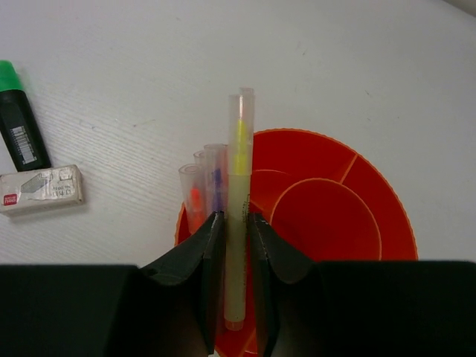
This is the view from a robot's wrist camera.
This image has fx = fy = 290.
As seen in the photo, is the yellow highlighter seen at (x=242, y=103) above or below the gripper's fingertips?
above

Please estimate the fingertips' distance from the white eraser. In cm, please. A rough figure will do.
17 centimetres

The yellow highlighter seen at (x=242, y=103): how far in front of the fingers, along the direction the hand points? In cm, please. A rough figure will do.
4 centimetres

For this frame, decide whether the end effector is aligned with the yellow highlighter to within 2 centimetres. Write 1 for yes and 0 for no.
0

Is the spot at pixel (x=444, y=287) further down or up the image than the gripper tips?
down

